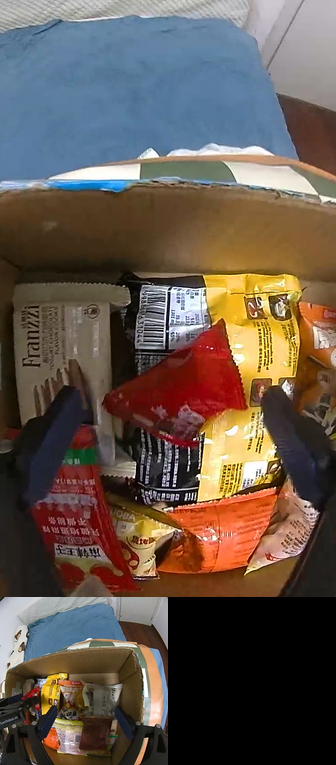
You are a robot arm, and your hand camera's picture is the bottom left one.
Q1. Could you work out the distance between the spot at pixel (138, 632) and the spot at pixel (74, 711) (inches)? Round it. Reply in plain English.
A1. In the real scene, the spot at pixel (138, 632) and the spot at pixel (74, 711) are separated by 69 in, point to point.

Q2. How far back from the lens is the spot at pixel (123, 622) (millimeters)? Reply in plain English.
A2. Along the camera's viewing axis, the spot at pixel (123, 622) is 1186 mm out.

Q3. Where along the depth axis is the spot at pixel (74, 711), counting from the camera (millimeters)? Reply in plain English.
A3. From the viewpoint of this photo, the spot at pixel (74, 711) is 176 mm away.

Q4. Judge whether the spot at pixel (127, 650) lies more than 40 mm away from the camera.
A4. yes

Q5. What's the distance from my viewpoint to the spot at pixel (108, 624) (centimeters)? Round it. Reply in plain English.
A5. In camera coordinates, the spot at pixel (108, 624) has a depth of 68 cm.

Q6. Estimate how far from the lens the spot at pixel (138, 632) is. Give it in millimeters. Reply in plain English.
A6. The depth of the spot at pixel (138, 632) is 1067 mm.

